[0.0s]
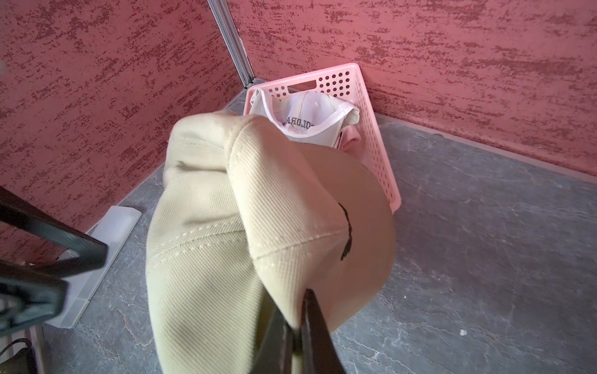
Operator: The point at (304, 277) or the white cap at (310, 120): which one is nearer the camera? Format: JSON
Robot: {"result": "point at (304, 277)"}
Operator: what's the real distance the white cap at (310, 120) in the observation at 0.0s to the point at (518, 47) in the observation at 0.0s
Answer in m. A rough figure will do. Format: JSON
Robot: {"result_m": 0.32}
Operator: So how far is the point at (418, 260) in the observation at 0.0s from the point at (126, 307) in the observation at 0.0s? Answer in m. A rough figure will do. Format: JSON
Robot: {"result_m": 0.49}
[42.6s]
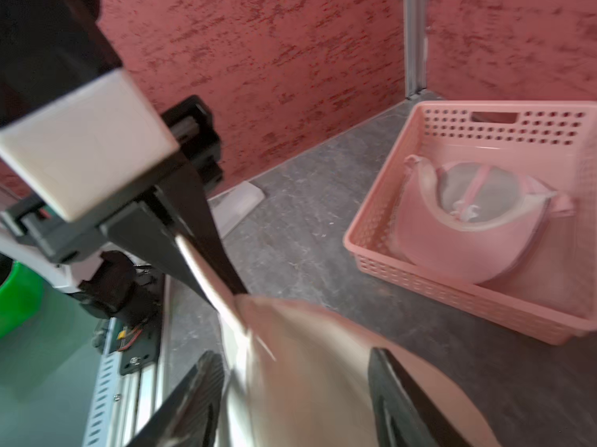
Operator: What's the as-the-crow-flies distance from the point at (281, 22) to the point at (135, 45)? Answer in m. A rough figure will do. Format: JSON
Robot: {"result_m": 0.29}
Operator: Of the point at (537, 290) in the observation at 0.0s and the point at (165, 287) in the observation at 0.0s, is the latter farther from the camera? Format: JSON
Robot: {"result": false}
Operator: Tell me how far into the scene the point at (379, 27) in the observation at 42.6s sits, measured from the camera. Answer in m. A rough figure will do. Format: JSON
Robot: {"result_m": 0.62}
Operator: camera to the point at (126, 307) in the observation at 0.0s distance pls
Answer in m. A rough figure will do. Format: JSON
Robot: {"result_m": 0.37}
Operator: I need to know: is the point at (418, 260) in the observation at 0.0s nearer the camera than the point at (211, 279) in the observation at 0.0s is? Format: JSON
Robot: {"result": false}
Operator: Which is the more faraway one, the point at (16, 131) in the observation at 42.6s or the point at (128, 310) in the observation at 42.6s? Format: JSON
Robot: {"result": "point at (128, 310) in the observation at 42.6s"}
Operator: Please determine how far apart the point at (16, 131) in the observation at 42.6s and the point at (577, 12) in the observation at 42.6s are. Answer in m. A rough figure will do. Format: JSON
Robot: {"result_m": 0.58}
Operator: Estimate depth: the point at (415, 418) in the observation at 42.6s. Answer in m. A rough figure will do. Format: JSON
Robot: {"result_m": 0.07}
